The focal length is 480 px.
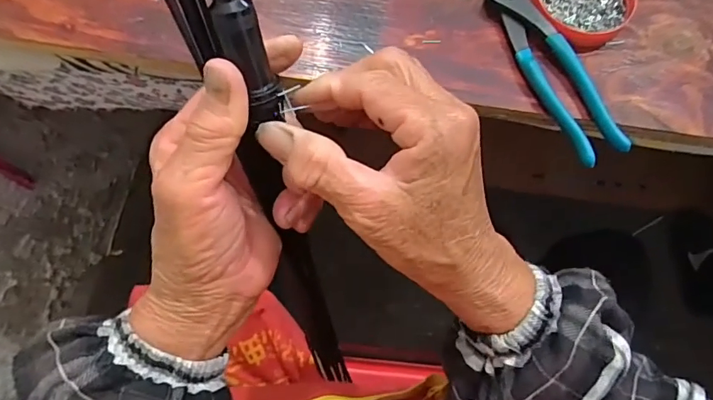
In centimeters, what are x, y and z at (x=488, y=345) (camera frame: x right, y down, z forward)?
(6.5, 7.2, 23.2)

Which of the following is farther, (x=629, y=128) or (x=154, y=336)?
(x=629, y=128)

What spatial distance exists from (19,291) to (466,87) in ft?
2.809

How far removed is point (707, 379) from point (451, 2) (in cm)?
118.8

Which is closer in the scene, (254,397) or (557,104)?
(557,104)

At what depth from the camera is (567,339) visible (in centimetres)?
20.6

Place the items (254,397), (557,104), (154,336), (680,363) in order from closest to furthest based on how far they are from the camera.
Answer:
(154,336), (557,104), (254,397), (680,363)

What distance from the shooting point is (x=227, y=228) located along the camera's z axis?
22.4cm

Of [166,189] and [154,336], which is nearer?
[166,189]

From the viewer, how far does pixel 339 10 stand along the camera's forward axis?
0.383 m

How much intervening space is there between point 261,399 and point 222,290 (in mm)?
171

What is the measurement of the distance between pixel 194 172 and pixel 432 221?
103mm

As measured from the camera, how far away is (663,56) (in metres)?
0.363

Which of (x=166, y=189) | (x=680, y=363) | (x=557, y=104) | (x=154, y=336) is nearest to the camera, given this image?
(x=166, y=189)

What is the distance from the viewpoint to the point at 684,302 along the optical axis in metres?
1.095

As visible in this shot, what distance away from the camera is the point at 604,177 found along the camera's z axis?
123.7 cm

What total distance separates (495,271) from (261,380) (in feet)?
1.042

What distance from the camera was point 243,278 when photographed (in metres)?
0.243

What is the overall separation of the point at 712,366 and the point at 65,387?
1.307 meters

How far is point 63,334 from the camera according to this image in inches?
9.69

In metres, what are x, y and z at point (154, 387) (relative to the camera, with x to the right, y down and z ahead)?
(-0.092, 0.086, 0.230)

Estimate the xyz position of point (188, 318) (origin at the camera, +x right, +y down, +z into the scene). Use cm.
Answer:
(-8.0, 5.7, 23.9)

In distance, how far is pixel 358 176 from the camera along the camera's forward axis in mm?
204
